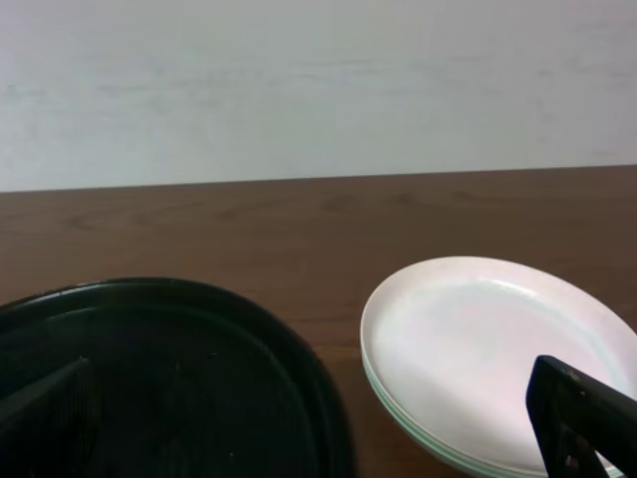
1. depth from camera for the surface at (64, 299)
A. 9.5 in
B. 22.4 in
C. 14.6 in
C.
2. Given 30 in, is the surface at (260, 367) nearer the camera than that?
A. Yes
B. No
A.
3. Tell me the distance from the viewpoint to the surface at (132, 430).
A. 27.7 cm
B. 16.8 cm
A.
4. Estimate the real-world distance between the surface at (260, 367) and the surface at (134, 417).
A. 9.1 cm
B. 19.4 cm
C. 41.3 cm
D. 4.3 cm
A.
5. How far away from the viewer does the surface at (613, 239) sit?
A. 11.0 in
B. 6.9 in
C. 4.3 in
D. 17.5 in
D.
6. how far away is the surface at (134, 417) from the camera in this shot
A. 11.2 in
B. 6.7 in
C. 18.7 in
A.
